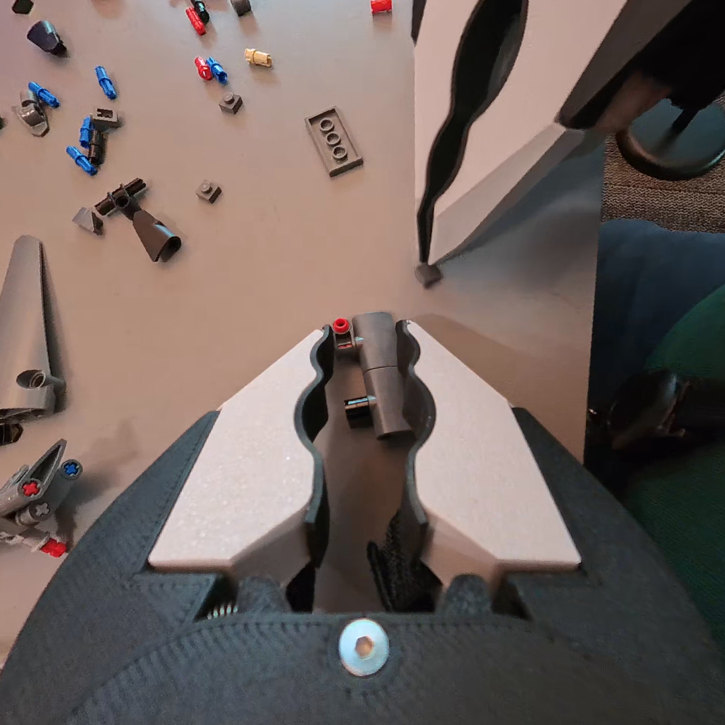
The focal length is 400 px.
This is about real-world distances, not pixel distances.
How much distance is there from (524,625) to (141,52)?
0.919 ft

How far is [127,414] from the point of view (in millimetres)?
158

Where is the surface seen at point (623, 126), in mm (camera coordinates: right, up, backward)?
(71, 64, -109)

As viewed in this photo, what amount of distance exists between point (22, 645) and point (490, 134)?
5.55 inches

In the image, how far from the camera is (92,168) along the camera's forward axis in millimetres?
187

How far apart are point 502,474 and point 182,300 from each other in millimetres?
146

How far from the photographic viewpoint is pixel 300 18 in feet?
0.657

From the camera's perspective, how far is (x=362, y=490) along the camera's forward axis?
0.459 ft

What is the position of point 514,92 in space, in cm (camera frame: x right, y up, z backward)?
(3.9, 6.8, -10.2)

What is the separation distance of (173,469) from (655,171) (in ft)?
4.024

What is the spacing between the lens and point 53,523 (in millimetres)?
150

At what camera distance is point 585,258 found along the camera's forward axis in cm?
15.2

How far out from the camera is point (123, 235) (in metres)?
0.180

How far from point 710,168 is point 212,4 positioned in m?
1.174

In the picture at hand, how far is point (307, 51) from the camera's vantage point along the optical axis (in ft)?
0.639

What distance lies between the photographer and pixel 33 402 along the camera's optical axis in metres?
0.152

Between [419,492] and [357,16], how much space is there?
228 millimetres

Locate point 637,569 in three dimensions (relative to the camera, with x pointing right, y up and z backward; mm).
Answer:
(43, -32, -60)
